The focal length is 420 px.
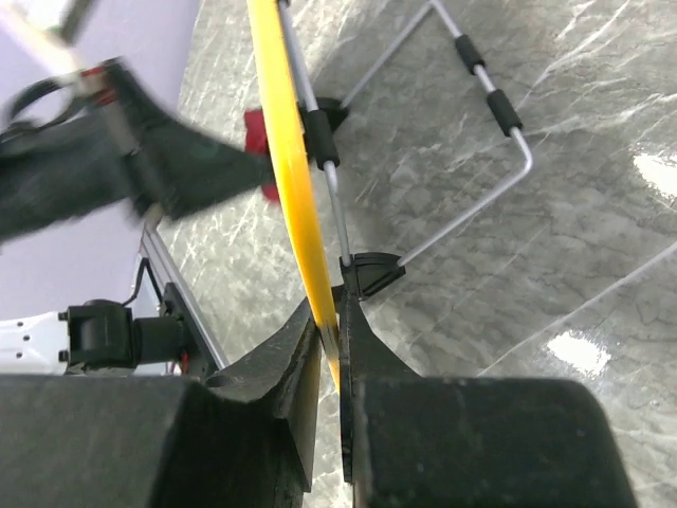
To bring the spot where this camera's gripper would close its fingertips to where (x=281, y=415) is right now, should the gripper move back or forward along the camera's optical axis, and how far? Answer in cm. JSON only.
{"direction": "back", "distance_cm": 9.2}

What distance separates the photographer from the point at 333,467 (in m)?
0.062

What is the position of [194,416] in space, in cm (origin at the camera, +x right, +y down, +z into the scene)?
(-1.3, 1.4, 3.5)

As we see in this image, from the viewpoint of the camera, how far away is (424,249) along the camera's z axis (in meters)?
0.274

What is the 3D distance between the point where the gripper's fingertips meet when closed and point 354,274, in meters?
0.147

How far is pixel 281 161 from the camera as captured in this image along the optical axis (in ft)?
0.274

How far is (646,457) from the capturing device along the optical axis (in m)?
0.177

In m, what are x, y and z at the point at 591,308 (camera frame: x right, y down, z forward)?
(0.116, 0.027, 0.196)

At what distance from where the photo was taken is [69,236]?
2.357 feet

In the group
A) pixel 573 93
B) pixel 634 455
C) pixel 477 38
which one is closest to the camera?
pixel 634 455

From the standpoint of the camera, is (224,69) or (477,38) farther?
(224,69)

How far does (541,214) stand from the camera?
0.712ft

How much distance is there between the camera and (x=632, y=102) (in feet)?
0.614

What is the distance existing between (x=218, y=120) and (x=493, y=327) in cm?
45.3

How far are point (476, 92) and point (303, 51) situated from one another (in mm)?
213

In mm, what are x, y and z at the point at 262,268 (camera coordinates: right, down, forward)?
(-88, 17, 435)

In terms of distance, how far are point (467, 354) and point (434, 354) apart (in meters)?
0.025

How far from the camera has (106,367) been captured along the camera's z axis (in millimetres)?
489

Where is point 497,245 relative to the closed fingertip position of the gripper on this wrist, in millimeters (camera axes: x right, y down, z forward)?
(91, -22, 86)

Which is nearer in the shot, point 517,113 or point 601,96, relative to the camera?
point 601,96

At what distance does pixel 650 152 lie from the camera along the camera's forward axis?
0.595 ft

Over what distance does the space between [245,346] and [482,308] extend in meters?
0.296

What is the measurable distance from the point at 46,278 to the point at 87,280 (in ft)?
0.211

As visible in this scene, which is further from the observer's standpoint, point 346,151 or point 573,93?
point 346,151

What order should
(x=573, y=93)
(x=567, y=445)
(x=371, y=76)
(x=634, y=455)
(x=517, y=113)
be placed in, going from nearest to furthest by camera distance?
(x=567, y=445) → (x=634, y=455) → (x=573, y=93) → (x=517, y=113) → (x=371, y=76)

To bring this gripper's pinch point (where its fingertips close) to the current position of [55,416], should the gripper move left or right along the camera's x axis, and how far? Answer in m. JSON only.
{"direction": "left", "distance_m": 0.017}

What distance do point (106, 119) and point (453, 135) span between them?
0.668ft
